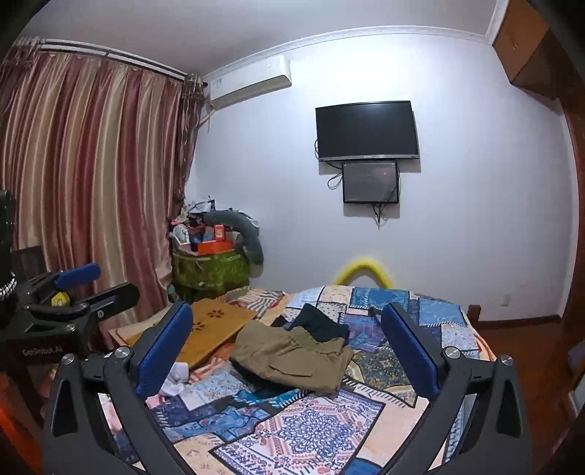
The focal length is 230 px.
<question>What's the z-distance of the wooden lap desk at (216,325) from the camera? Report lengths in cm. Just the number.</question>
<answer>85</answer>
<question>Distance of the point at (132,201) from the lens? Report lengths in cm. Just the number.</question>
<answer>146</answer>
<question>What is the depth value of the point at (104,164)? Report lengths in cm. Just the number.</question>
<answer>122</answer>
<question>In three-dimensional space, how far apart are the point at (393,77) and the wooden lap desk at (216,325)? Report lengths in cm. Just the number.</question>
<answer>197</answer>
